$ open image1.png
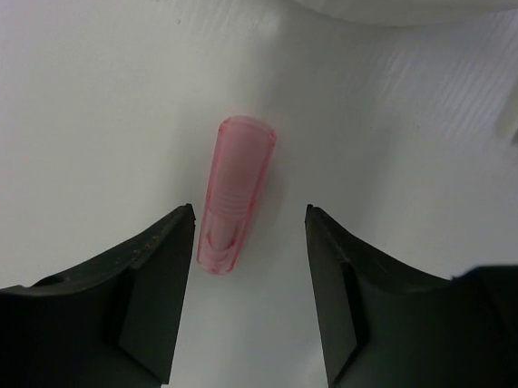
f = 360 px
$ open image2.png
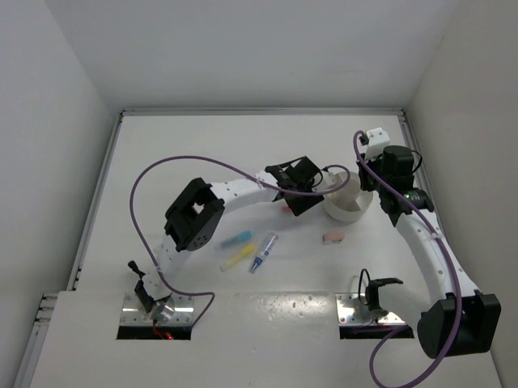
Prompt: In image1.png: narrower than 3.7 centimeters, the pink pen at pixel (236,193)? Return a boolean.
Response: True

